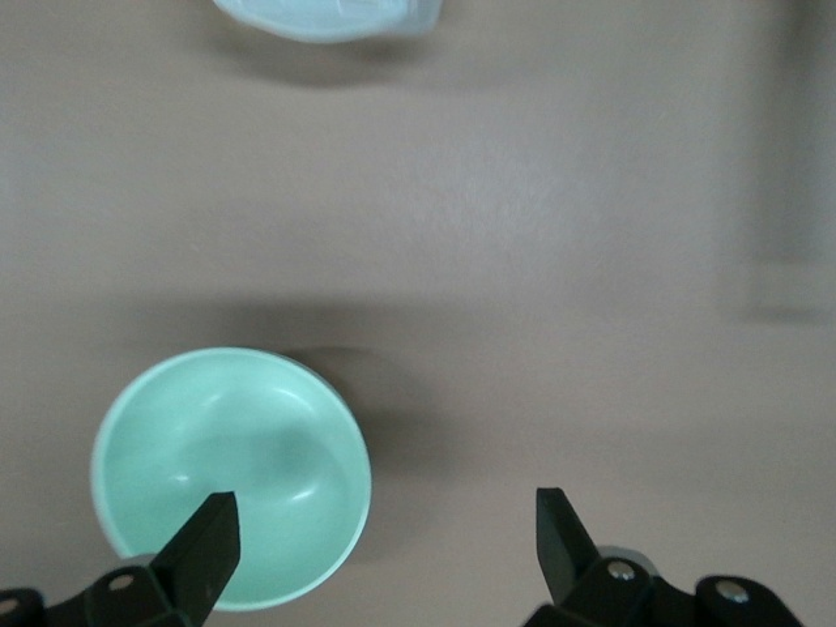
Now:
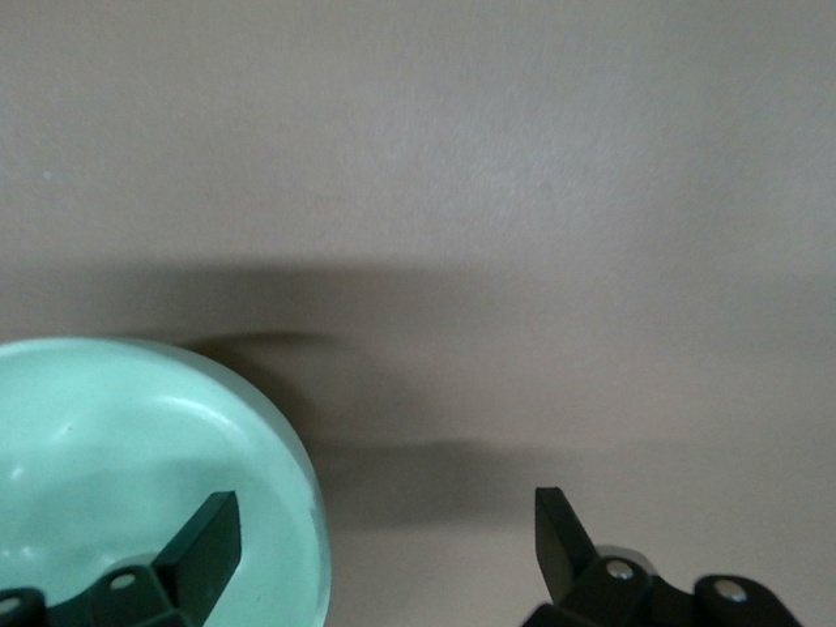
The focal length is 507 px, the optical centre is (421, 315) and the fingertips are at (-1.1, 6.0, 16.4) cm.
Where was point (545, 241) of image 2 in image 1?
[506, 289]
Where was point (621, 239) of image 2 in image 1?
[556, 288]
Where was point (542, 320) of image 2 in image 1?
[506, 340]
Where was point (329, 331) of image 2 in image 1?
[368, 347]
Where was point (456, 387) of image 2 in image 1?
[450, 384]
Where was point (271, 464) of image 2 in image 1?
[331, 436]
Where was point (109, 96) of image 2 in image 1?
[235, 202]
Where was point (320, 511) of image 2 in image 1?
[366, 468]
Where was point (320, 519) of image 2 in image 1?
[365, 473]
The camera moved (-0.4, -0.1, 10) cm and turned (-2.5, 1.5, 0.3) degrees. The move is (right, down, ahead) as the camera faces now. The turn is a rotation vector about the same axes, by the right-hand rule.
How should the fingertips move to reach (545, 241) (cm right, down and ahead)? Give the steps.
Same point in image 1: (506, 289)
Lens distortion: small
With the camera's turn undone = (506, 289) rotated by (2.5, -1.5, -0.3) degrees = (492, 266)
Shift in x = 492 - 545 = -53 px
Pixels from centre = 492 - 421 = 71 px
Depth = (focal length × move right - pixels from centre × move ahead) / shift = (507 × (-0.4) - 71 × 10) / (-53) = (-202.8 - 710) / (-53) = -912.8 / (-53) = 17.2 cm
Right of the camera = (x - centre x) × depth / focal length = (545 - 421) × 17.2 / 507 = 4.2 cm
Down from the camera = (y - centre y) × depth / focal length = (241 - 315) × 17.2 / 507 = -2.5 cm
Offset = (right, down, depth) - fingertips = (4.2, -2.5, 17.2) - (-1.1, 6.0, 16.4) = (5.3, -8.5, 0.8) cm
Between the fingers? no
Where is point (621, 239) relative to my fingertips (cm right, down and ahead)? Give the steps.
Same point in image 1: (556, 288)
Lens distortion: small
With the camera's turn undone = (556, 288) rotated by (2.5, -1.5, -0.3) degrees = (542, 265)
Shift in x = 542 - 621 = -79 px
Pixels from centre = 542 - 421 = 121 px
Depth = (focal length × move right - pixels from centre × move ahead) / shift = (507 × (-0.4) - 121 × 10) / (-79) = (-202.8 - 1210) / (-79) = -1412.8 / (-79) = 17.9 cm
Right of the camera = (x - centre x) × depth / focal length = (621 - 421) × 17.9 / 507 = 7.1 cm
Down from the camera = (y - centre y) × depth / focal length = (239 - 315) × 17.9 / 507 = -2.7 cm
Offset = (right, down, depth) - fingertips = (7.1, -2.7, 17.9) - (-1.1, 6.0, 16.4) = (8.2, -8.7, 1.5) cm
Between the fingers? no
